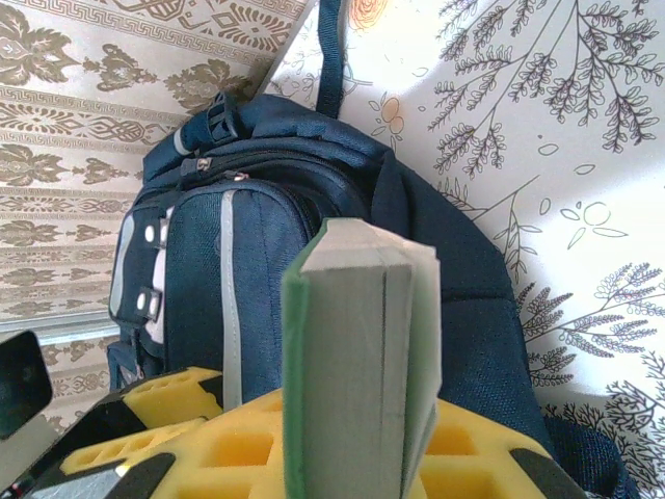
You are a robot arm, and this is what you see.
| depth to point x=125, y=408 (cm) | 23 |
| shallower of point x=484, y=367 and point x=472, y=157 | point x=484, y=367 |
| farther object (point x=117, y=38 | point x=534, y=200) | point x=117, y=38 |
| sensor-to-point x=443, y=214 distance (cm) | 17 |
| line length point x=534, y=200 to point x=506, y=100 (cm) | 4 |
